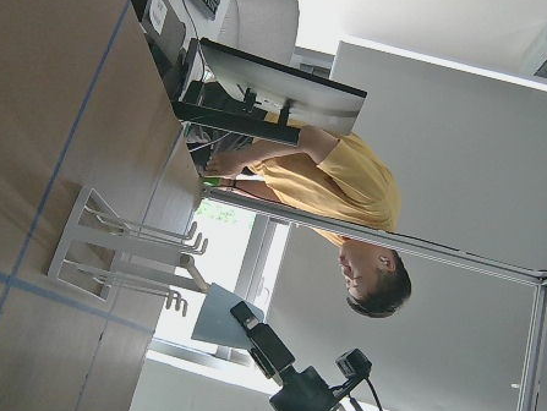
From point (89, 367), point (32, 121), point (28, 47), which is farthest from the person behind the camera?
point (89, 367)

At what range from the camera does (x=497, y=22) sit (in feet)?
8.15

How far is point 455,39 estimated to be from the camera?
268.8cm

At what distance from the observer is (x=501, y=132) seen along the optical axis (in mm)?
2813

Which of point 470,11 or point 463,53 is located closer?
point 470,11

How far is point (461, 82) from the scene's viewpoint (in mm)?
2878

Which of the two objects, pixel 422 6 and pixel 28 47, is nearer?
pixel 28 47

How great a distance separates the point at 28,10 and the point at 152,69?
0.37 metres

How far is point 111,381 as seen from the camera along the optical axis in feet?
3.80

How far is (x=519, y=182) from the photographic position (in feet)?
9.05

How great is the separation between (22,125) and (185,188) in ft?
2.46

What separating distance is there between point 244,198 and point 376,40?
1.73 m

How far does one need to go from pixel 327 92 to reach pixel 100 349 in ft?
2.06

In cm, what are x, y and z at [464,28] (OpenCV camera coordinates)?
(85.9, -79.6, 258.5)

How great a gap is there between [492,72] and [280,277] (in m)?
1.46

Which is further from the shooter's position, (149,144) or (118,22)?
(149,144)

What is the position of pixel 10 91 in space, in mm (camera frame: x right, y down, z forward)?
(-257, -112, 553)

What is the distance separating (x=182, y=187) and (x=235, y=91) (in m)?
0.25

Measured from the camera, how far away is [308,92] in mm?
1093

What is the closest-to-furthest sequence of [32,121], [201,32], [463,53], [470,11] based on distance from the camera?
[32,121] → [201,32] → [470,11] → [463,53]

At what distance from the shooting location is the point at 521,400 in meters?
1.35

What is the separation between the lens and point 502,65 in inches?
109.80

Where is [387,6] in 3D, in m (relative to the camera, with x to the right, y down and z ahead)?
(0.515, -0.901, 2.597)
